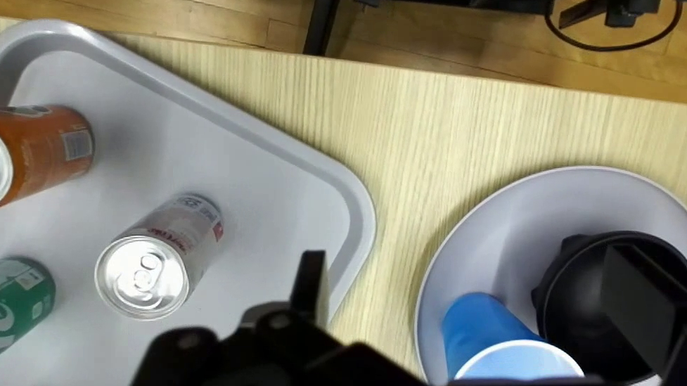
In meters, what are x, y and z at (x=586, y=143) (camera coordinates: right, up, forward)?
(0.197, 0.040, 0.409)

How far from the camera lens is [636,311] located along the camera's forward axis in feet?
0.444

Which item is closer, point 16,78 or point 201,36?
point 16,78

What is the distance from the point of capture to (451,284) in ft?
1.391

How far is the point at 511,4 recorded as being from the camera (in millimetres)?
1035

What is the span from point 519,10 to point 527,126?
741 millimetres

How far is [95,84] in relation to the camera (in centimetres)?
38.7

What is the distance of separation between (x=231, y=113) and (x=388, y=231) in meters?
0.153

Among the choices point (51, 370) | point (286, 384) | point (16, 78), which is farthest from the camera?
point (51, 370)

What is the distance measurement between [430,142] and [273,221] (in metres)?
0.140

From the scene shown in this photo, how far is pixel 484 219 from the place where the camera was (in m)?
0.411

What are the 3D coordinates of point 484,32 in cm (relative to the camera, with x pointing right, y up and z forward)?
(30.8, 34.9, 111.6)

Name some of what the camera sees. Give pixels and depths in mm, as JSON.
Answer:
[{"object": "blue cup", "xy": [480, 325], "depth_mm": 365}, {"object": "round grey plate", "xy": [526, 203], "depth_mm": 411}, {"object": "grey tray", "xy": [280, 210], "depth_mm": 409}]

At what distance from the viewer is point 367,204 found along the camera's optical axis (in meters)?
0.397

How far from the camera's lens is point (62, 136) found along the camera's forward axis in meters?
0.347

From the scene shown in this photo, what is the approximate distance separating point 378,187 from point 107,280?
8.04 inches

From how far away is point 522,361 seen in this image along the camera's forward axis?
1.017 feet

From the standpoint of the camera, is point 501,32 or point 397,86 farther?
point 501,32
